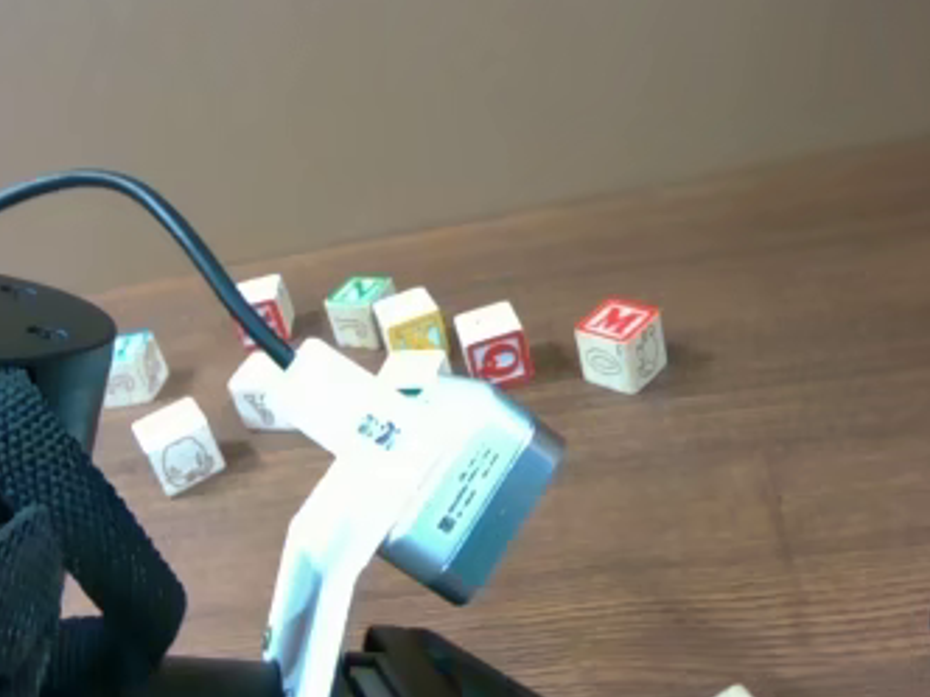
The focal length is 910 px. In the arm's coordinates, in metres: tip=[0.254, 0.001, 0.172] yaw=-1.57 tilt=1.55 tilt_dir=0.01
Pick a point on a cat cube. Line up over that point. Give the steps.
Cat cube: pixel (623, 348)
Going straight down, the gripper lands: below the picture
Error right in the picture ≈ 0.022 m
Error up in the picture ≈ 0.285 m
Picture right, in the arm's axes = (cos(yaw), sin(yaw)) = (cos(-1.57), sin(-1.57)) = (0.001, -1.000)
Picture up, in the arm's axes = (-sin(yaw), cos(yaw)) = (1.000, 0.001)
Move = error right × picture right + error up × picture up = 0.022 × (0.001, -1.000) + 0.285 × (1.000, 0.001) = (0.285, -0.022) m
Target = tip + move = (0.254, 0.001) + (0.285, -0.022) = (0.539, -0.021) m
Length of the move = √(0.285² + (-0.022)²) = 0.286 m
Already lined up (within 0.02 m)? 0.286 ≥ 0.02, so no
